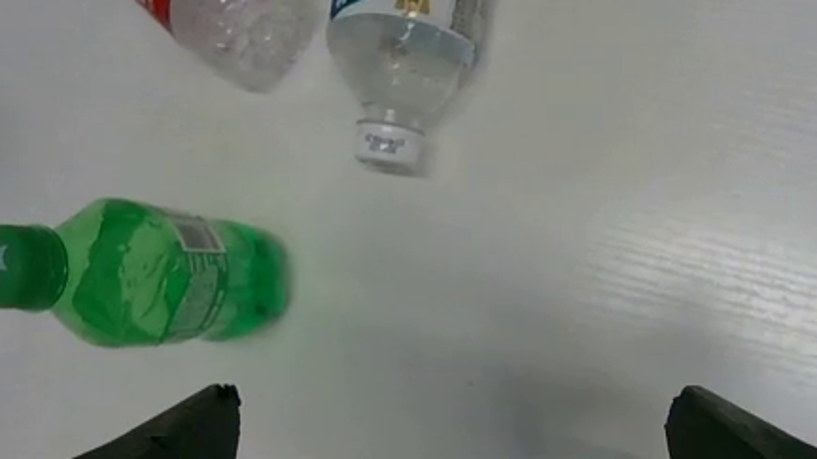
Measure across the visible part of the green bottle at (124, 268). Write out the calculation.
True span ~ 5.8 cm
Endpoints: (124, 201), (124, 344)
Apparent span = 344 - 201 = 143 px
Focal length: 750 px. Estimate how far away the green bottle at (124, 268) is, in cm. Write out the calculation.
Distance from the camera = focal length * true span / apparent span = 750 * 5.8 / 143 = 30.4 cm
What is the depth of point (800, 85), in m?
0.33
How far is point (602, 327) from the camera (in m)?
0.35
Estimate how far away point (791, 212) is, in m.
0.33
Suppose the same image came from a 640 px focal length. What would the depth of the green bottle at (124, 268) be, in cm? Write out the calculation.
Distance from the camera = focal length * true span / apparent span = 640 * 5.8 / 143 = 26.0 cm
